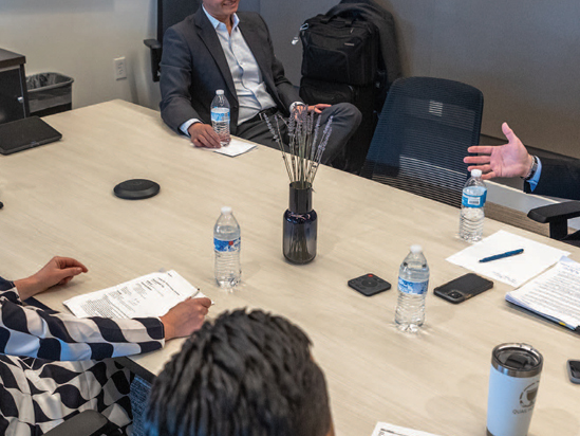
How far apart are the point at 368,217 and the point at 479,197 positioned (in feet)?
1.18

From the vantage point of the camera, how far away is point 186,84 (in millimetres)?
3487

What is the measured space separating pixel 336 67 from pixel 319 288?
2560 millimetres

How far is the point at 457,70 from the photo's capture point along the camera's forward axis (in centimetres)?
424

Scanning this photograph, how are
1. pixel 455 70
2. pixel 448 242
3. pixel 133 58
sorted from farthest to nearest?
1. pixel 133 58
2. pixel 455 70
3. pixel 448 242

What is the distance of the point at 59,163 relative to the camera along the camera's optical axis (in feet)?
9.60

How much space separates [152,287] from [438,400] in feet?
2.58

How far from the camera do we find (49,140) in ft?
10.3

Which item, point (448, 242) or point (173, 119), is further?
point (173, 119)

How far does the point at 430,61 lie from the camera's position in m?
4.35

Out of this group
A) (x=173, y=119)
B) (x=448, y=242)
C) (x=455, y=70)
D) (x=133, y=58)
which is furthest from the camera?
(x=133, y=58)

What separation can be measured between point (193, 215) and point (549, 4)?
2.22m

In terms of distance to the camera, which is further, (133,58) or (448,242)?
(133,58)

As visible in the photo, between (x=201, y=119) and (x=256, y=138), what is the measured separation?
0.35 metres

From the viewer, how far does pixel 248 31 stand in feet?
12.4

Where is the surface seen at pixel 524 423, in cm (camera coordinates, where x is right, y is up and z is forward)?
(42, -37, 150)

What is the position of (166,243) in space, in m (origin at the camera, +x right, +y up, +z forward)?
(-0.35, -0.07, 2.30)

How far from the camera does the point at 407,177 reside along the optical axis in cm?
303

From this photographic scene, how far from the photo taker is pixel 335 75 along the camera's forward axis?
4463mm

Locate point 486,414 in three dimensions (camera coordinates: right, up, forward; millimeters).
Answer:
(381, -381, 1600)

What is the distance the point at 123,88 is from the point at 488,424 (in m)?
4.09

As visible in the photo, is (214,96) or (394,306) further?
(214,96)

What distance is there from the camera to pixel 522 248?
2.27 metres
